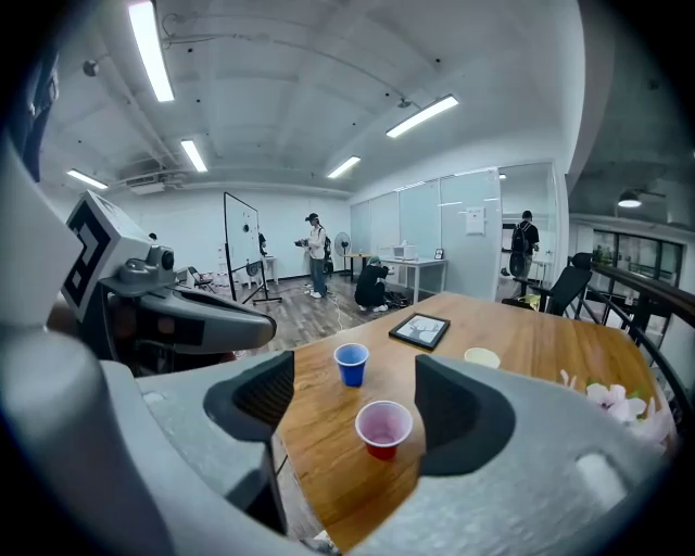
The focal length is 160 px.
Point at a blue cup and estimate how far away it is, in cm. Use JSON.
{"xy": [351, 357], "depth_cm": 36.6}
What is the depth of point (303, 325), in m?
2.165
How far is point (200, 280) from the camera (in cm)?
318.0
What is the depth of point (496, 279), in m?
2.219
